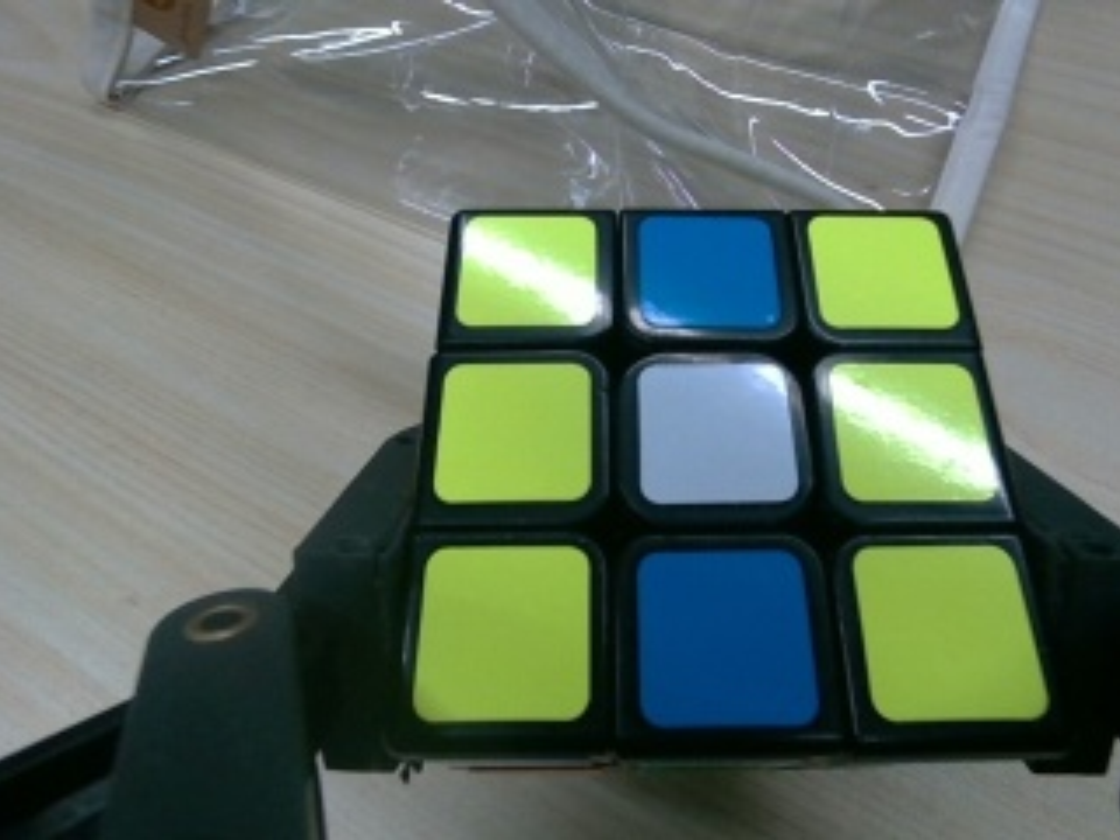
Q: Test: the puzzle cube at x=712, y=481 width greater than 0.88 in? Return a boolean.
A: true
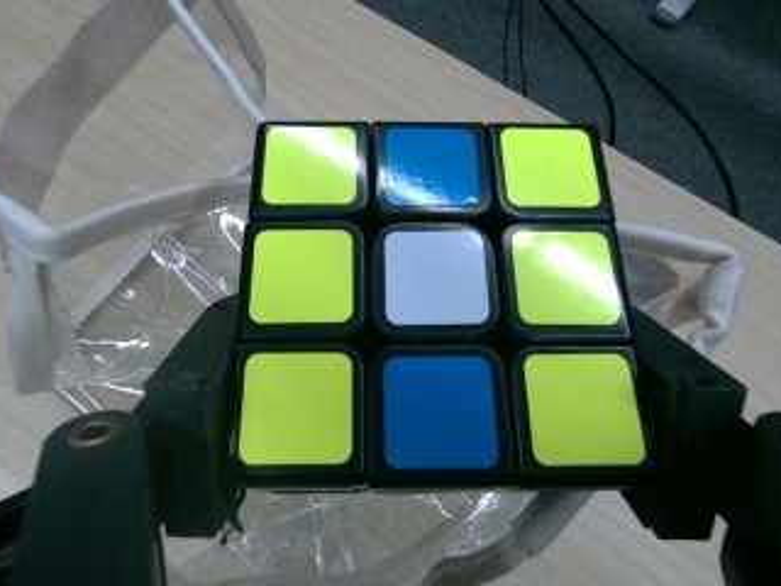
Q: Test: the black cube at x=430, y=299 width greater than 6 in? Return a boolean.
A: false
